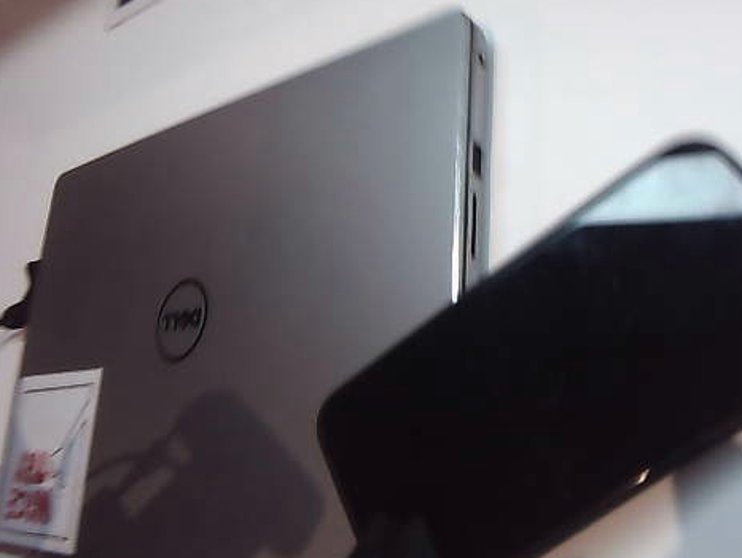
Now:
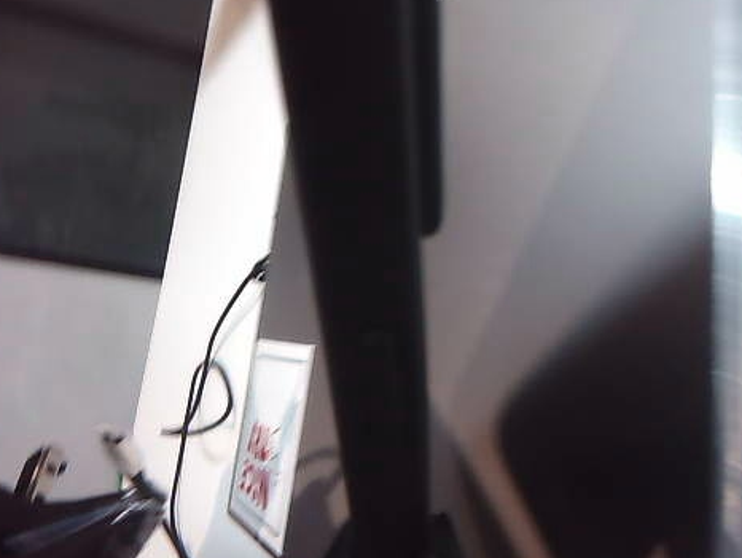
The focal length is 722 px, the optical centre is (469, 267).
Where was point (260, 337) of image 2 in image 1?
[24, 376]
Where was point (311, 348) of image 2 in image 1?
[99, 371]
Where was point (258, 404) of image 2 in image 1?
[28, 435]
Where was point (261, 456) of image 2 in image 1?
[38, 479]
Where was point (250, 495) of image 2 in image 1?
[23, 518]
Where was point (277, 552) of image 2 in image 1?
[68, 553]
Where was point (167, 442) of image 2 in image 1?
out of view
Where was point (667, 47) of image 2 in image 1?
[409, 140]
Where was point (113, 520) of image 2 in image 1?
out of view
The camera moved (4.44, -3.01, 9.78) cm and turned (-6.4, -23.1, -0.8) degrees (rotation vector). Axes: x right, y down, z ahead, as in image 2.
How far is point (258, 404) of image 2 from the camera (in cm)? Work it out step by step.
Same point in image 1: (28, 435)
Lens distortion: small
Corrected for the turn = (28, 435) rotated by (6.4, 23.1, 0.8) degrees = (366, 331)
Parallax in x = 366 − 258 = 108 px
Pixels from centre = 366 − 469 = -103 px
Depth = (focal length × move right − pixels from centre × move ahead) / parallax = (722 × 4.44 − (-103) × 9.78) / 108 = (3205.68 − (-1007.34)) / 108 = 4213.02 / 108 = 39.0 cm
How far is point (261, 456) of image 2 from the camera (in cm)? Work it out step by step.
Same point in image 1: (38, 479)
Lens distortion: small
Corrected for the turn = (38, 479) rotated by (6.4, 23.1, 0.8) degrees = (375, 368)
Parallax in x = 375 − 261 = 114 px
Pixels from centre = 375 − 469 = -94 px
Depth = (focal length × move right − pixels from centre × move ahead) / parallax = (722 × 4.44 − (-94) × 9.78) / 114 = (3205.68 − (-919.32)) / 114 = 4125 / 114 = 36.2 cm
